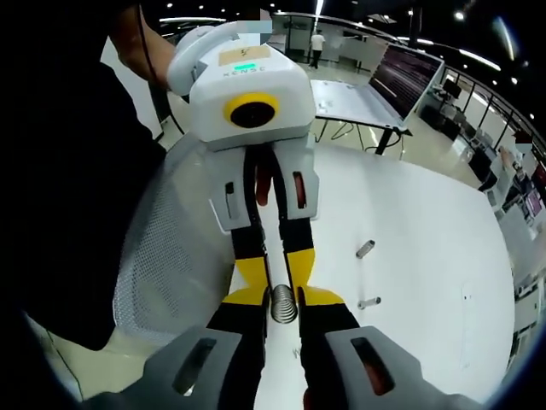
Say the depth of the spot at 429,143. The spot at 429,143 is at a depth of 227 cm.
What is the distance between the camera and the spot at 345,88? The picture puts the spot at 345,88 at a depth of 52 cm.
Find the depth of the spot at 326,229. From the viewpoint of this photo, the spot at 326,229 is 35 cm away.
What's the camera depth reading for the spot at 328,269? The scene depth at the spot at 328,269 is 31 cm.
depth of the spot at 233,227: From the lens, the spot at 233,227 is about 12 cm away.
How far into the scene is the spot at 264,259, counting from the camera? The distance between the lens and the spot at 264,259 is 12 cm.
